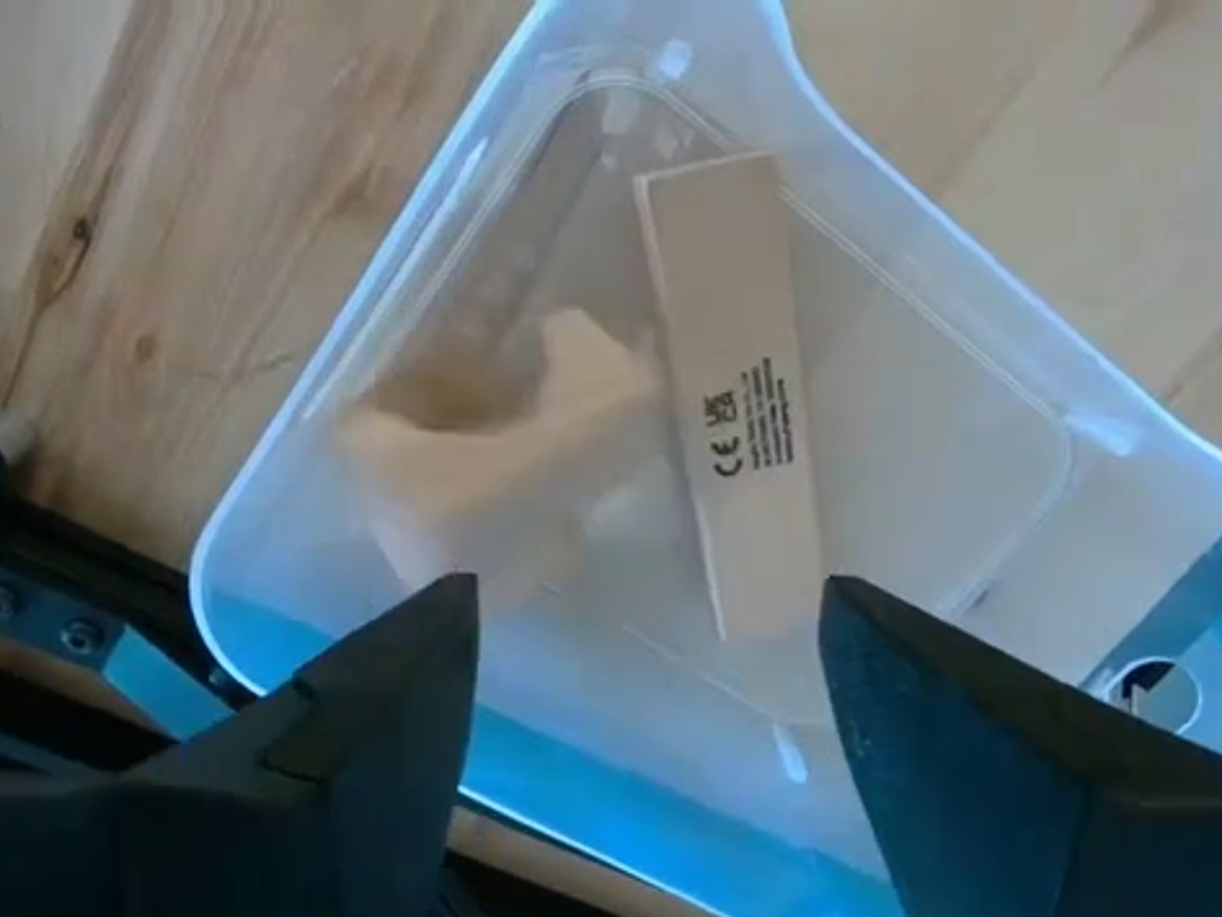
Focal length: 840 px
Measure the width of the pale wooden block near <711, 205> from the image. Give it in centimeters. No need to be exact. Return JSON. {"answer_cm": 3}
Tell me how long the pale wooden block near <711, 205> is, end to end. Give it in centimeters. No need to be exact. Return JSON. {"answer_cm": 12}
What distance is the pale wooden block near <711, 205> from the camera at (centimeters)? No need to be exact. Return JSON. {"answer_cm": 18}
